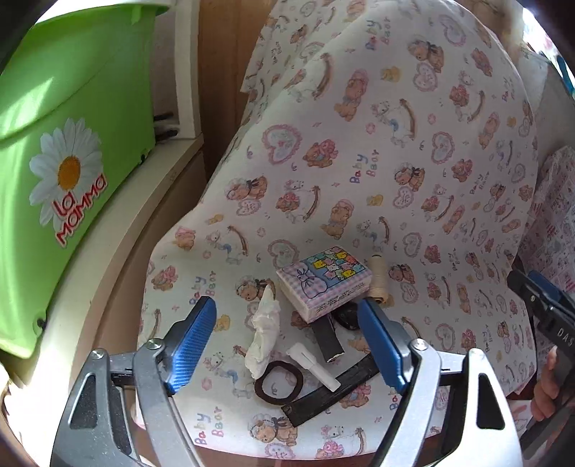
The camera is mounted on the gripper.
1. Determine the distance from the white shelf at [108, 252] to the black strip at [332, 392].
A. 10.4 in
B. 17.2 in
A
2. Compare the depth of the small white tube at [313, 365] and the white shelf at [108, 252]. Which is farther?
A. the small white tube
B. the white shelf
B
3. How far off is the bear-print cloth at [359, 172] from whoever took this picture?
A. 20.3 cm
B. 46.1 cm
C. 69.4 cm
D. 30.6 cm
A
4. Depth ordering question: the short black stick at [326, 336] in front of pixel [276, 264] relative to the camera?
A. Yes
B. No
A
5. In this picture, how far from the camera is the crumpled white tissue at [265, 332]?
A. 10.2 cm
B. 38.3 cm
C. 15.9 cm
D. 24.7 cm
C
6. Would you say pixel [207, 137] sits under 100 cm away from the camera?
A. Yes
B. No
A
